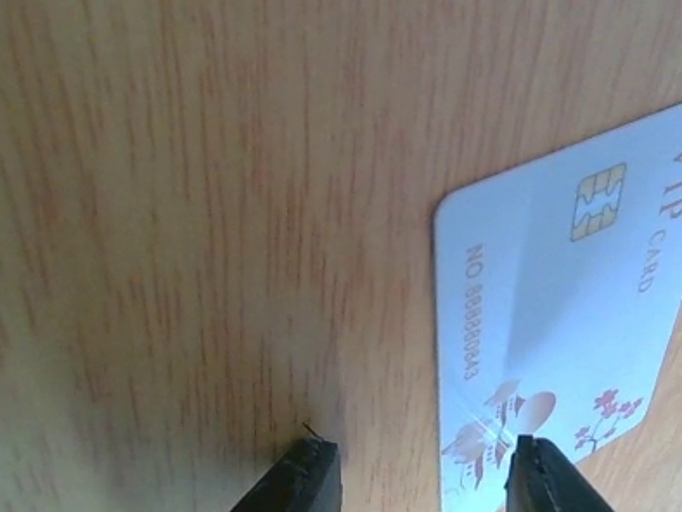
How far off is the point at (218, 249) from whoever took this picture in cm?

Relative to the camera, the point at (218, 249) sits at a depth of 7.0 cm.

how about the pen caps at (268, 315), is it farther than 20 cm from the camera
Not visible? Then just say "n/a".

n/a

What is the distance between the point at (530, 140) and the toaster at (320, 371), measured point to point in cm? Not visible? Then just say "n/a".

n/a

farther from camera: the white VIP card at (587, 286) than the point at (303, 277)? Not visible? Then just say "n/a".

Yes.

